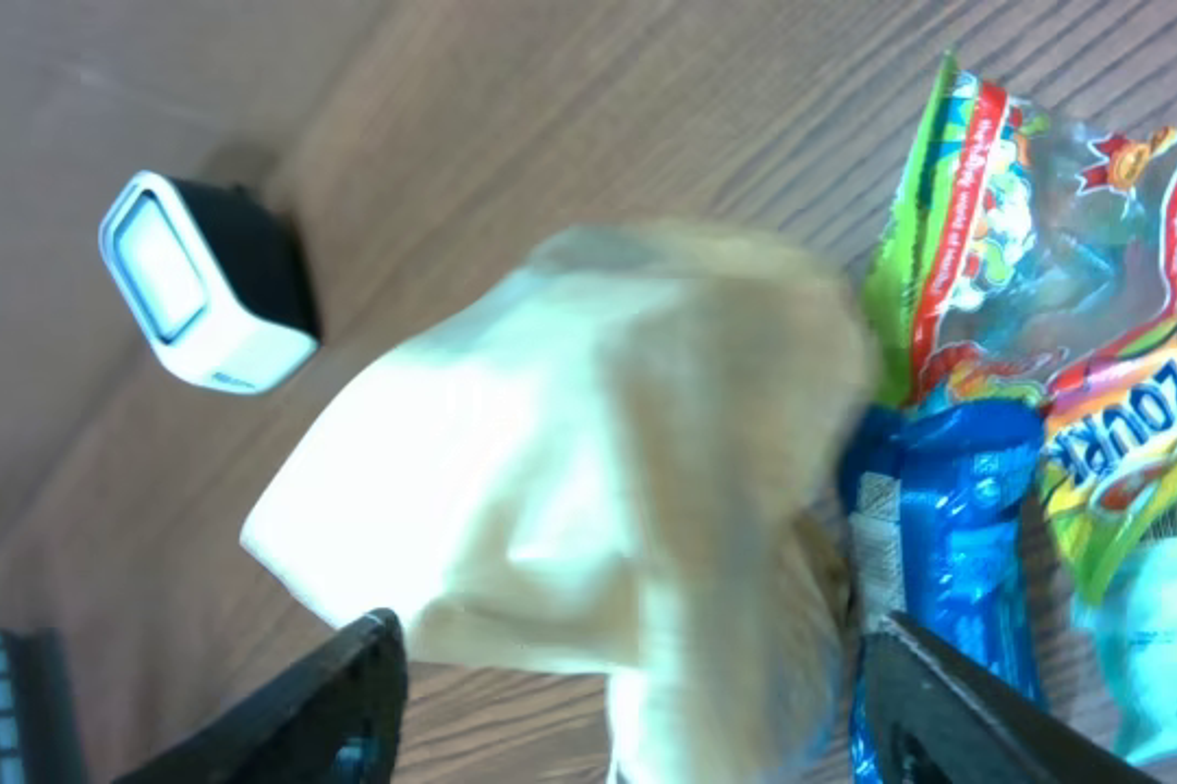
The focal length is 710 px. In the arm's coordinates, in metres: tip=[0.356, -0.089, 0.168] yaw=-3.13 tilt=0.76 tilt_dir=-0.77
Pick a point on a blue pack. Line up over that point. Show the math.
Blue pack: at (936, 469)
Spot straight below the gripper: (874, 545)
Gap right in the picture ≈ 0.016 m
Gap up in the picture ≈ 0.022 m
Picture right, in the arm's axes = (cos(yaw), sin(yaw)) = (cos(-3.13), sin(-3.13)) = (-1.000, -0.012)
Picture up, in the arm's axes = (-sin(yaw), cos(yaw)) = (0.012, -1.000)
Move = gap right × picture right + gap up × picture up = 0.016 × (-1.000, -0.012) + 0.022 × (0.012, -1.000) = (-0.016, -0.022) m
Target = tip + move = (0.356, -0.089) + (-0.016, -0.022) = (0.340, -0.111) m
Length of the move = √((-0.016)² + (-0.022)²) = 0.027 m
Lined up before the move (within 0.02 m)? 0.027 ≥ 0.02, so no
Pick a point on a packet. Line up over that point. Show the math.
Packet: at (1101, 286)
Spot straight below the gripper: (874, 545)
Gap right in the picture ≈ 0.054 m
Gap up in the picture ≈ 0.069 m
Picture right, in the arm's axes = (cos(yaw), sin(yaw)) = (cos(-3.13), sin(-3.13)) = (-1.000, -0.012)
Picture up, in the arm's axes = (-sin(yaw), cos(yaw)) = (0.012, -1.000)
Move = gap right × picture right + gap up × picture up = 0.054 × (-1.000, -0.012) + 0.069 × (0.012, -1.000) = (-0.053, -0.070) m
Target = tip + move = (0.356, -0.089) + (-0.053, -0.070) = (0.303, -0.159) m
Length of the move = √((-0.053)² + (-0.070)²) = 0.088 m
Lined up before the move (within 0.02 m)? 0.088 ≥ 0.02, so no
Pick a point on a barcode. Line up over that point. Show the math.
Barcode: at (1173, 525)
Spot straight below the gripper: (874, 545)
Gap right in the picture ≈ 0.067 m
Gap up in the picture ≈ 0.008 m
Picture right, in the arm's axes = (cos(yaw), sin(yaw)) = (cos(-3.13), sin(-3.13)) = (-1.000, -0.012)
Picture up, in the arm's axes = (-sin(yaw), cos(yaw)) = (0.012, -1.000)
Move = gap right × picture right + gap up × picture up = 0.067 × (-1.000, -0.012) + 0.008 × (0.012, -1.000) = (-0.067, -0.009) m
Target = tip + move = (0.356, -0.089) + (-0.067, -0.009) = (0.289, -0.098) m
Length of the move = √((-0.067)² + (-0.009)²) = 0.068 m
Lined up before the move (within 0.02 m)? 0.068 ≥ 0.02, so no
